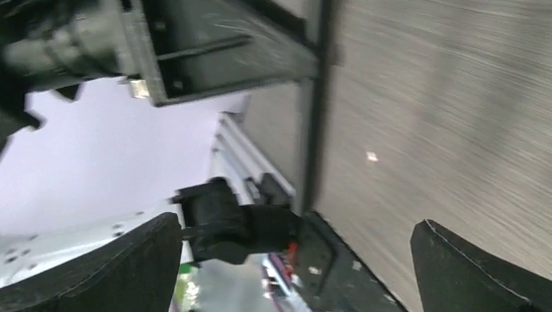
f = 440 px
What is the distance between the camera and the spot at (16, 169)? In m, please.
0.702m

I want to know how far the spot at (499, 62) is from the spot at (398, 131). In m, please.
0.115m

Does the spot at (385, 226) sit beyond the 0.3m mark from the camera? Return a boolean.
True

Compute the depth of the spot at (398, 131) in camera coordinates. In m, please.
0.416m

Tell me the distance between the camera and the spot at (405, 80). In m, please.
0.412m

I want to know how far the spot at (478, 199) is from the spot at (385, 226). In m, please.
0.110m

